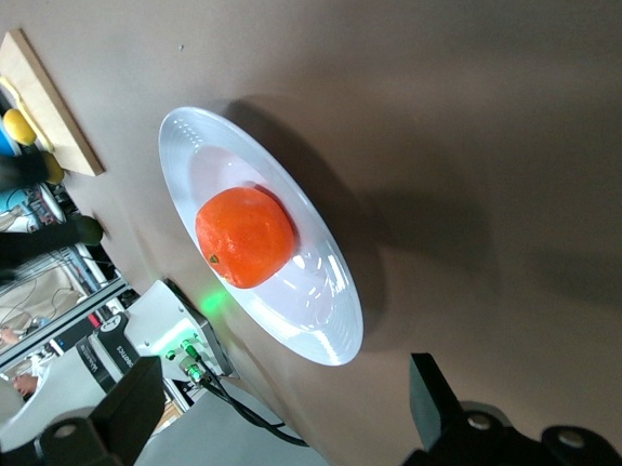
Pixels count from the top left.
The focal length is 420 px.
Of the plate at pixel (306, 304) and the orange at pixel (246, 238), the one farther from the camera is the plate.
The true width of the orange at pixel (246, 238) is 68 mm.
